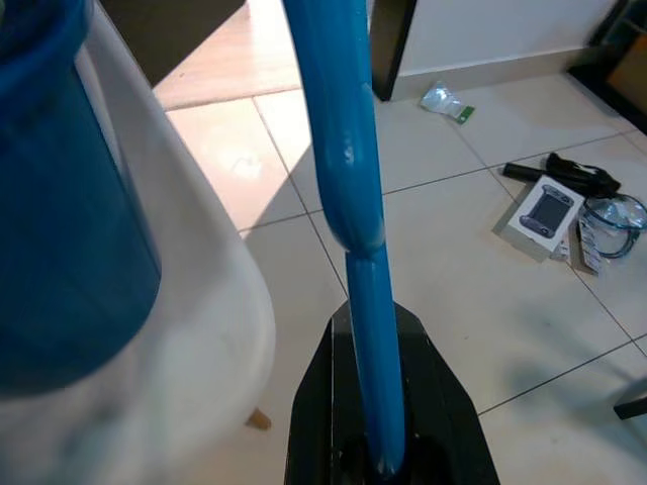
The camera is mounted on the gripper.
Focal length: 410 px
Of point (482,444) and point (181,381), the one with the larger depth is point (181,381).
In camera coordinates, point (376,445) has a depth of 6.2 cm.
The image puts point (537,363) at a depth of 84.0 cm.
Point (213,216) has a depth from the camera of 47.4 cm.
The scene depth at point (363,448) is 6.5 cm.
The z-distance from the camera to point (222,322) is 43.2 cm.
As the crow flies, point (213,216) to point (222,322) is 12.4 cm.
